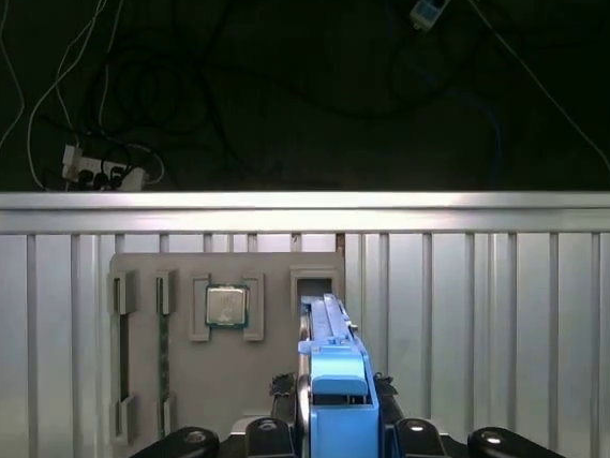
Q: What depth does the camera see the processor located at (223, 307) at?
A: About 0.359 m from the camera.
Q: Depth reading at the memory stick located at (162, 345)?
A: The memory stick located at (162, 345) sits about 0.355 m away.
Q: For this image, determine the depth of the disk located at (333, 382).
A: I'd say 0.137 m.
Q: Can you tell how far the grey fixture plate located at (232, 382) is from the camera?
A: It's roughly 0.372 m from the lens.
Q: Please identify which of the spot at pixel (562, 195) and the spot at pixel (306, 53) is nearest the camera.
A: That would be the spot at pixel (562, 195).
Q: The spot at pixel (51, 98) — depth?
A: Roughly 1.194 m.
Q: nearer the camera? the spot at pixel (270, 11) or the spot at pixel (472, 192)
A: The nearer one is the spot at pixel (472, 192).
